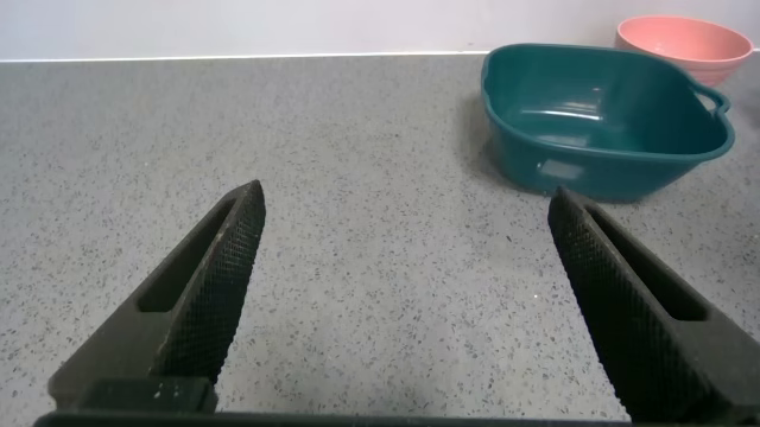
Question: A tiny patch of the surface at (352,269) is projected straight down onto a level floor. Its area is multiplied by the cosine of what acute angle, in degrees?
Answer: 0°

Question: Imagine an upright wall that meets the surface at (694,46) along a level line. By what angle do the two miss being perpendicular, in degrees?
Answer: 62°

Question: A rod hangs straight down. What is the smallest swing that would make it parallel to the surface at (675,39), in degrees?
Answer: 35°

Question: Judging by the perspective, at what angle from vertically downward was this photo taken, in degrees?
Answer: 44°

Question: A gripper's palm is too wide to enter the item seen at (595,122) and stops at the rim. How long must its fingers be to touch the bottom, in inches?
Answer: 3.1 inches

